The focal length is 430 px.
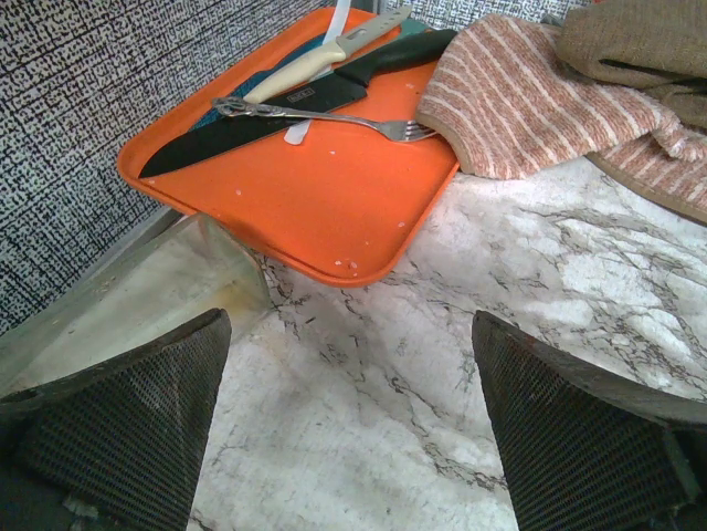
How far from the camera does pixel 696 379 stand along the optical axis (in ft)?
0.754

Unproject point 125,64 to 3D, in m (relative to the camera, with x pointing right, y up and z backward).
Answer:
(-0.154, 0.136, -0.289)

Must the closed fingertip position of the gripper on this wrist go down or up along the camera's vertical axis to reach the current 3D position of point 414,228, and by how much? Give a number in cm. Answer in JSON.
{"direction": "up", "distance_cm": 4.3}

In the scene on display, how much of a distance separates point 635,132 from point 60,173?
0.375 meters

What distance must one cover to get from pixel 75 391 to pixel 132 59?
0.287m

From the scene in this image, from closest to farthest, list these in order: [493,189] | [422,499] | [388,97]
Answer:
1. [422,499]
2. [493,189]
3. [388,97]

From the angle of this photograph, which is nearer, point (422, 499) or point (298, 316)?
point (422, 499)

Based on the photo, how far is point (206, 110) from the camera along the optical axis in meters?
0.351

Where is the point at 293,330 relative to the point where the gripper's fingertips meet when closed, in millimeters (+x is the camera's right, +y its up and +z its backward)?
(-27, -17, -91)

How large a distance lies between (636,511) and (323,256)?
21.5 centimetres

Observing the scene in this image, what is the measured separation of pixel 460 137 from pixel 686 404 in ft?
0.833

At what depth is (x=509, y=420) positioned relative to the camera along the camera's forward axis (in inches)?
4.52

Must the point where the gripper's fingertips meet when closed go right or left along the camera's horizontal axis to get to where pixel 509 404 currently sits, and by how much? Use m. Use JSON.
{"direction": "right", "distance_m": 0.048}

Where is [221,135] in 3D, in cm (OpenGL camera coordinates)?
(-10.1, 10.1, -33.1)

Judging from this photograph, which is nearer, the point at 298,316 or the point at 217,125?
the point at 298,316

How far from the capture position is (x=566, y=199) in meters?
0.309

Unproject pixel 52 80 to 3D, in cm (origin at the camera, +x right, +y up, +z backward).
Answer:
(-17.8, 11.0, -25.3)

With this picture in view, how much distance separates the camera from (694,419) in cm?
6.1

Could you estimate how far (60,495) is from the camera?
0.217 ft

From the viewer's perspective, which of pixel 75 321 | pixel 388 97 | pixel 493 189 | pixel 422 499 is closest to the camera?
pixel 422 499

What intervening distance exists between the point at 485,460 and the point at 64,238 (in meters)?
0.300

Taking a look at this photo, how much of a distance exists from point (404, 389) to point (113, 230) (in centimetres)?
25.4

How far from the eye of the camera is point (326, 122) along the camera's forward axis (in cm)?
34.7

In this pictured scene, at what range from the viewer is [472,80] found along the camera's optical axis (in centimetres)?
32.8

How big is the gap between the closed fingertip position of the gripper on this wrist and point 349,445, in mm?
88

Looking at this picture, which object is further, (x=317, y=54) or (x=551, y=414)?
(x=317, y=54)

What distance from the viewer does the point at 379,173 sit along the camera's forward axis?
31.3 cm
